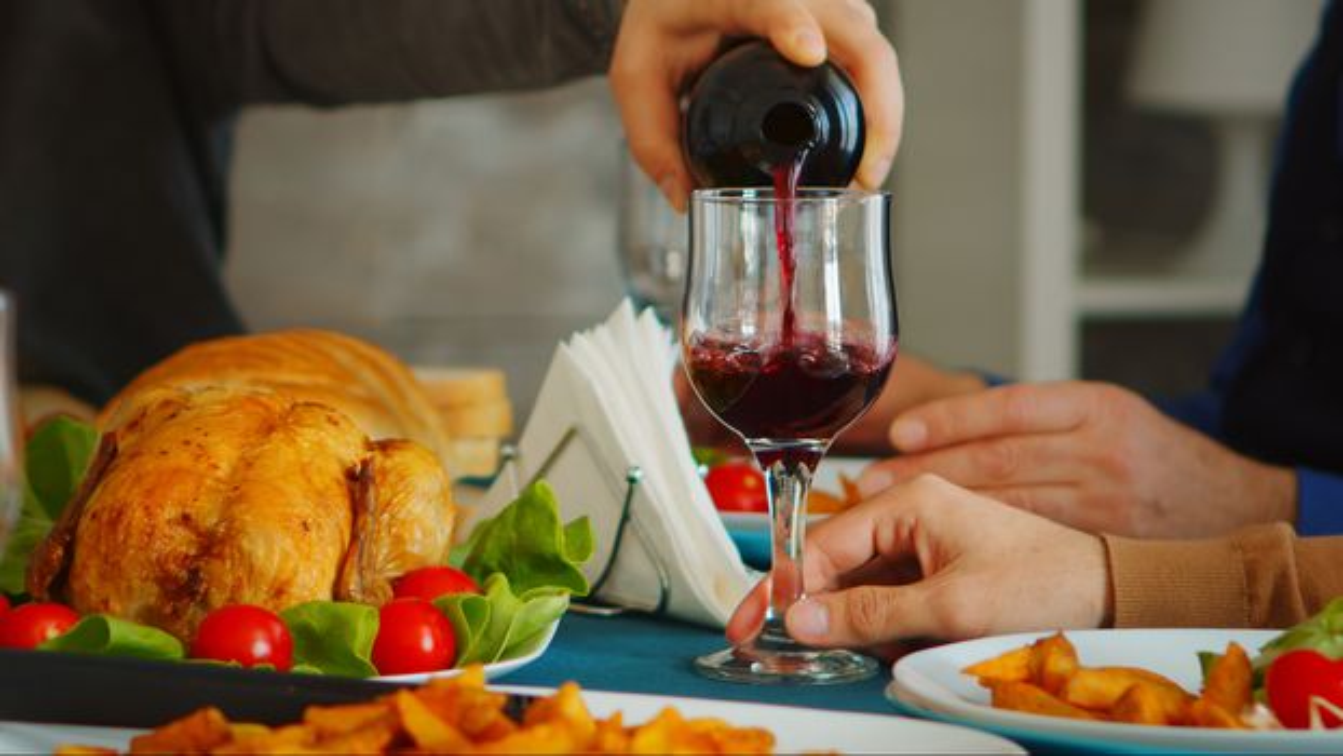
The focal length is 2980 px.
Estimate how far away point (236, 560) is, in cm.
101.5
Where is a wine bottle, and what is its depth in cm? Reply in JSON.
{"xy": [771, 122], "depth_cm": 116.8}
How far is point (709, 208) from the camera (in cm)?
104.7
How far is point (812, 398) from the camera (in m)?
1.057
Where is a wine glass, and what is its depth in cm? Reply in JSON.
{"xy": [789, 370], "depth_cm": 104.8}
